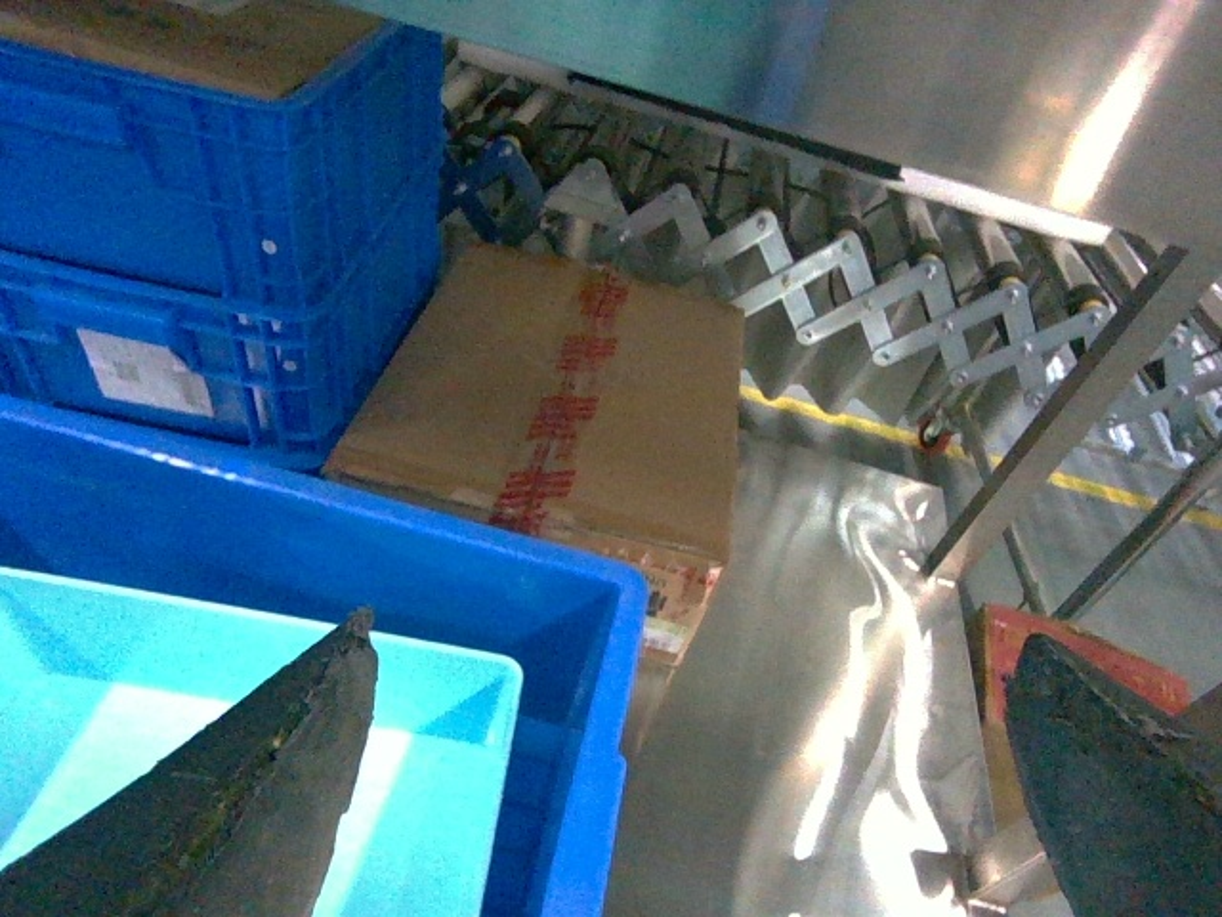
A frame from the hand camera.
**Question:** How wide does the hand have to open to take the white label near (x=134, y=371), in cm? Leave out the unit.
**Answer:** 9

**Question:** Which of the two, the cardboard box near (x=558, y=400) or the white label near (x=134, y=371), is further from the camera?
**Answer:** cardboard box

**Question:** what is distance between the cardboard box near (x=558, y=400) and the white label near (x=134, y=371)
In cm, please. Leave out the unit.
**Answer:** 38

